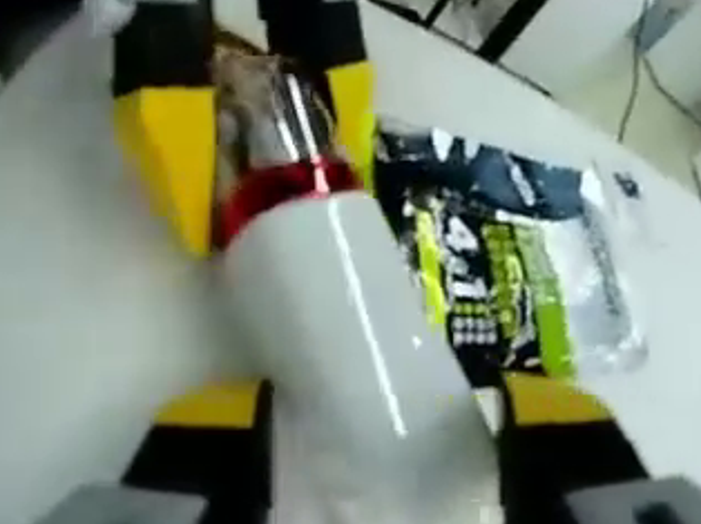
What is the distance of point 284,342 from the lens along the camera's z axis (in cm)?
11.3

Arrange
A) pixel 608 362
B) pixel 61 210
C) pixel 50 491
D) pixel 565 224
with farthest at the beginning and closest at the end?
pixel 565 224 > pixel 608 362 > pixel 61 210 > pixel 50 491

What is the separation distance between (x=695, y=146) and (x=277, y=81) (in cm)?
344.4

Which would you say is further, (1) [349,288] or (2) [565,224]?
(2) [565,224]

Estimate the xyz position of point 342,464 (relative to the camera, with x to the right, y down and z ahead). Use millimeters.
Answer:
(-2, 47, 101)

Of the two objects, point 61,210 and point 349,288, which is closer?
point 349,288

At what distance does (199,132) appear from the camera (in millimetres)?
116

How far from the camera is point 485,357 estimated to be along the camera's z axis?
17.8 cm

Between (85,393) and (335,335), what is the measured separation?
7.6 centimetres

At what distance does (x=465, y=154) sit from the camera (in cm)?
22.4

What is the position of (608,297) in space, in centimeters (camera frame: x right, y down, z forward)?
(13.9, 2.4, 22.8)

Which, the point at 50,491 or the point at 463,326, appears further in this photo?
the point at 463,326

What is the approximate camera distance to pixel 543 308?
20.3 cm

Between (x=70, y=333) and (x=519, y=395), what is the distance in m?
0.122

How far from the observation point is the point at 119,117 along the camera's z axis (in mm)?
113

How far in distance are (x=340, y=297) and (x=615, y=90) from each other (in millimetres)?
2804

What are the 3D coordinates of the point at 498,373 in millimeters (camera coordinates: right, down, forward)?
(58, 46, 178)

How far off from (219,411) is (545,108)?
28.3 centimetres

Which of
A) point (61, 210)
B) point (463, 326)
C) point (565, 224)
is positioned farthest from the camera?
point (565, 224)

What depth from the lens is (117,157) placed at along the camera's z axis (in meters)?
0.149

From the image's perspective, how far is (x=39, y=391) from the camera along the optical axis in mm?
109

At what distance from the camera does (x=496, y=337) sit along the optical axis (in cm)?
18.4

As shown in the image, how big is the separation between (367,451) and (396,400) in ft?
0.045
